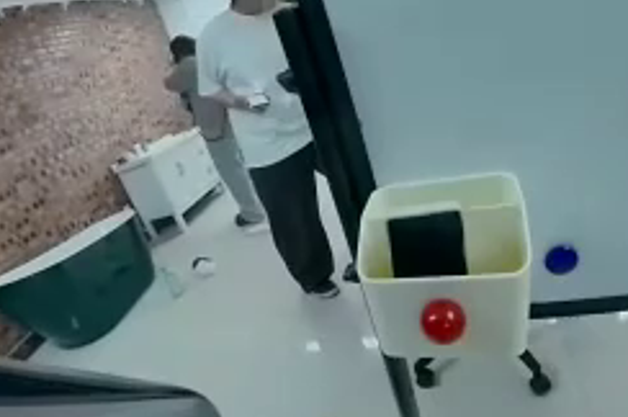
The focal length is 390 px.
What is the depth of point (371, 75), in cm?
27.5
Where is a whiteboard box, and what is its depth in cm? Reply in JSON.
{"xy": [492, 317], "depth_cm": 23.3}
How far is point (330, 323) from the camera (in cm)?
170.6
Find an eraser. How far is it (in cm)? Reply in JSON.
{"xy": [428, 243], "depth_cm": 28.7}
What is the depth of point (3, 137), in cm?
244.4
